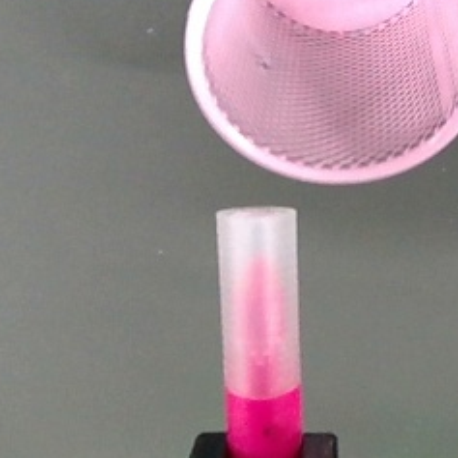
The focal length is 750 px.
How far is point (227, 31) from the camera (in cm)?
24.7
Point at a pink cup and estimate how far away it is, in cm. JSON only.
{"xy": [341, 29], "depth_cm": 31.3}
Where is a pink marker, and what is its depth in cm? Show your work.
Location: (256, 236)
Edge pixels: (229, 446), (300, 443)
Apparent size = sqrt((300 - 229)^2 + (446 - 443)^2) = 71 px
Physical size: about 1.4 cm
Distance = focal length * physical size / apparent size = 750 * 1.4 / 71 = 14.8 cm
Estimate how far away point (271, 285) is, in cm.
14.2
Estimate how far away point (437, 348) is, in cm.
46.0
